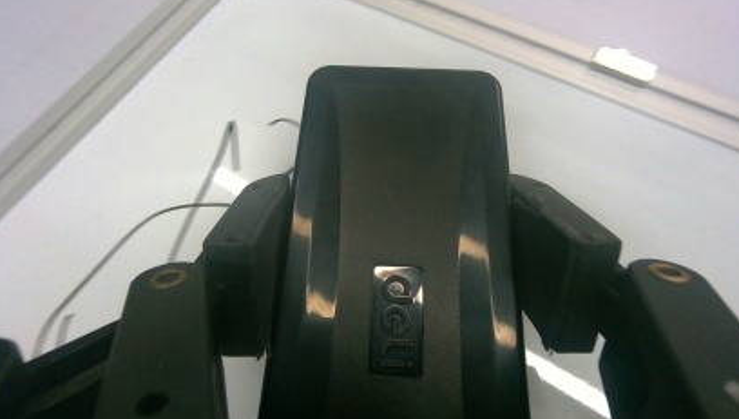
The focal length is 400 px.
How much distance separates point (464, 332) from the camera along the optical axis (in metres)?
0.07

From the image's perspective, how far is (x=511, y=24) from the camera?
5.52 inches

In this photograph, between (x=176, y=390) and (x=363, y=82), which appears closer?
(x=176, y=390)

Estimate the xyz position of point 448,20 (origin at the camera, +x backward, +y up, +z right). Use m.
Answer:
(-0.144, 0.069, 0.029)

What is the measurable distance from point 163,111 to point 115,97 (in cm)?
1.8

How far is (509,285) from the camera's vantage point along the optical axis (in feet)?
0.24

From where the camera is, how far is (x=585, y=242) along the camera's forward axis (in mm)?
64

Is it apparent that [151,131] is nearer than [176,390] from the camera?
No

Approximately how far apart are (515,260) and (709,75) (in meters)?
0.13

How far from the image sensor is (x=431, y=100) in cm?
9.0

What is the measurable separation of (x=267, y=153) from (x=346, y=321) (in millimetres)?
75

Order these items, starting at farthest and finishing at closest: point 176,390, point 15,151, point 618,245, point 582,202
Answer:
point 15,151, point 582,202, point 618,245, point 176,390

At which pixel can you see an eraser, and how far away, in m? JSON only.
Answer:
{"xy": [399, 254], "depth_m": 0.077}

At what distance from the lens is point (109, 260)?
116 mm

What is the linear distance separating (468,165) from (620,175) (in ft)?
0.22

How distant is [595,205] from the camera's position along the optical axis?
117mm

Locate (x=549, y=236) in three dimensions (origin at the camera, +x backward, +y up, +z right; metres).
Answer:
(-0.071, -0.005, 0.032)

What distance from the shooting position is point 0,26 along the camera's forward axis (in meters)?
0.17
